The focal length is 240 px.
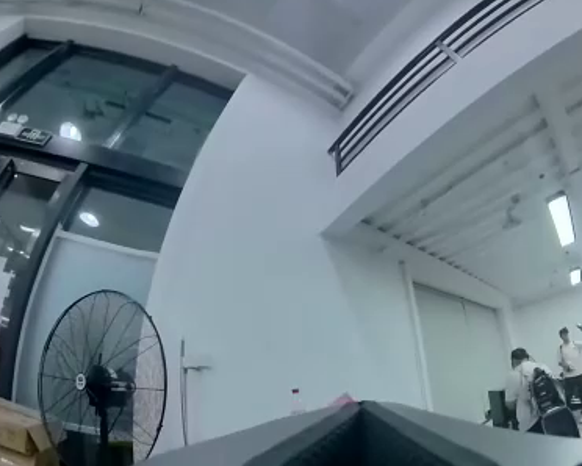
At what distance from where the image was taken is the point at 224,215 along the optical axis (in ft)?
5.910

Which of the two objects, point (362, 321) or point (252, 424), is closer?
point (252, 424)

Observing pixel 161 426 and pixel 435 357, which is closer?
pixel 161 426

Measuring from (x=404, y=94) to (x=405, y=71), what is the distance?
0.342 metres

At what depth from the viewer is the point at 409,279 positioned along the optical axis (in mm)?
2389

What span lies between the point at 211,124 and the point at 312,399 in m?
3.070

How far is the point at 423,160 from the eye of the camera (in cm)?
139.6

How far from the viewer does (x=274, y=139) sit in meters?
2.520

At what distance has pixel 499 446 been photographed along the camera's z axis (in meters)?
0.036

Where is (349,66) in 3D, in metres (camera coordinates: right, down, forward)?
(0.683, -2.366, 3.026)

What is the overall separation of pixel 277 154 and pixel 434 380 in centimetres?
307.6

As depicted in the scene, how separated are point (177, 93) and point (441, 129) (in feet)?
10.313

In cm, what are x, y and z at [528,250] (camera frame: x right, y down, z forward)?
(336.9, 9.5, 234.3)

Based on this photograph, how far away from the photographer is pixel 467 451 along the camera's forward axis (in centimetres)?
4.1

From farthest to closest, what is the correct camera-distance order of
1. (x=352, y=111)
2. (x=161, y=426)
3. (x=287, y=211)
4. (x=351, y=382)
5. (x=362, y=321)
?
(x=352, y=111), (x=287, y=211), (x=362, y=321), (x=351, y=382), (x=161, y=426)

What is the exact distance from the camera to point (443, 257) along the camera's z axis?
2.758 metres

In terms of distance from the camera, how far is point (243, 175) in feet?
6.816

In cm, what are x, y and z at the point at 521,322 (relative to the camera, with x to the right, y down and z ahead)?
(526.0, 190.3, 350.7)

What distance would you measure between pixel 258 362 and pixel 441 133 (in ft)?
5.890

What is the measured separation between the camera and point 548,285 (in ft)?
10.004

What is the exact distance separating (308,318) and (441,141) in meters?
1.506

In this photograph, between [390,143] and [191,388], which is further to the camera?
[390,143]

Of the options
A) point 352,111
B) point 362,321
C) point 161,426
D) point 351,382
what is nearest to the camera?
point 161,426
